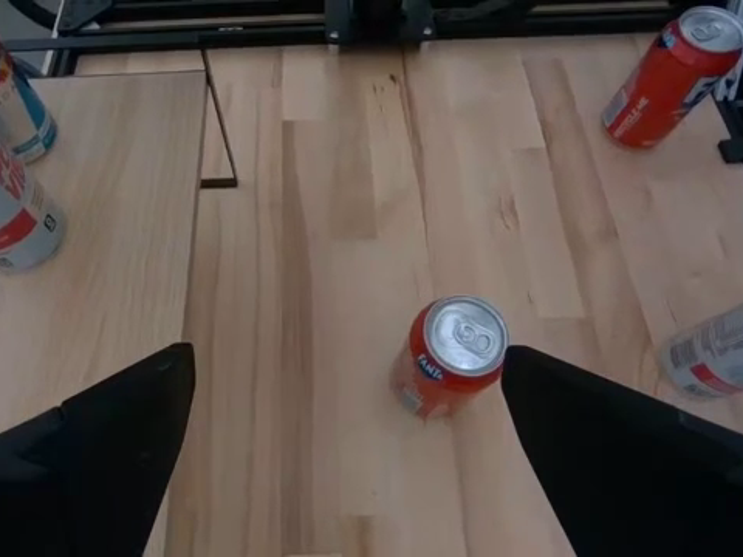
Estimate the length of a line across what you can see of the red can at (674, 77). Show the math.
Actual size ≈ 6.6 cm
Edges: (647, 51), (700, 101)
Size in pixels = √((700 − 647)² + (101 − 51)²) = 73 px
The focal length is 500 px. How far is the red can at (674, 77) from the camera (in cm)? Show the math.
Depth = focal length × actual size / size in pixels = 500 × 6.6 / 73 = 45.2 cm
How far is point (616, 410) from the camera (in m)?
0.07
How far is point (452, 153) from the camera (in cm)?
52.7
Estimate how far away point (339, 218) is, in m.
0.50
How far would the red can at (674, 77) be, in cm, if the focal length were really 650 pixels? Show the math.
Depth = focal length × actual size / size in pixels = 650 × 6.6 / 73 = 58.8 cm
